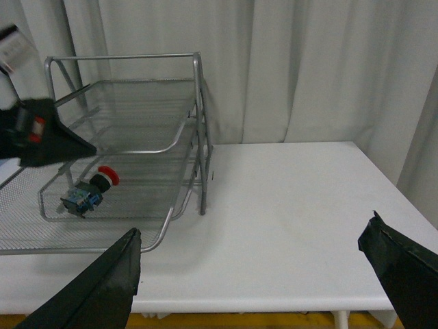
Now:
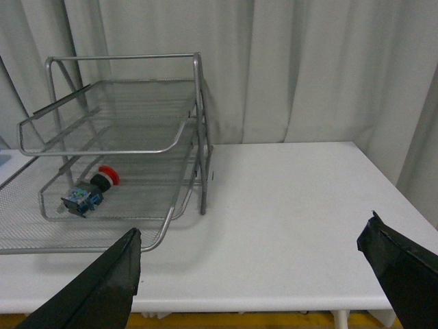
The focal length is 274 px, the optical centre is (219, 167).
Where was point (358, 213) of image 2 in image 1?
[359, 213]
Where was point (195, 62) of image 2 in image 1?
[195, 61]
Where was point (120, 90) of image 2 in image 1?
[119, 90]
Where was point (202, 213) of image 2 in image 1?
[201, 213]
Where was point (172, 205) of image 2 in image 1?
[172, 206]
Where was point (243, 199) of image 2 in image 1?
[244, 199]
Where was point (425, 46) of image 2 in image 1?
[425, 46]
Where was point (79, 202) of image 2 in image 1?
[79, 202]
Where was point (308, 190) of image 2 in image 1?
[309, 190]
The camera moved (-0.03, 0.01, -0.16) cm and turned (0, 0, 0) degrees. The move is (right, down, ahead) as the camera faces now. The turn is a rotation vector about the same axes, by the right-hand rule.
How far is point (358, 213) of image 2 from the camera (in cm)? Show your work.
In image 1: (359, 213)
Lens distortion: small
Without the rotation = (359, 213) rotated by (0, 0, 0) degrees = (359, 213)
Disparity in x = 359 - 358 = 1 px, too small to triangulate
Depth ~ 51.4 cm
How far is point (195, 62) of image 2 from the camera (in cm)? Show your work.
In image 1: (195, 61)
Lens distortion: small
Without the rotation = (195, 61) rotated by (0, 0, 0) degrees = (195, 61)
Disparity in y = 61 - 62 = -1 px, too small to triangulate
Depth ~ 48.0 cm
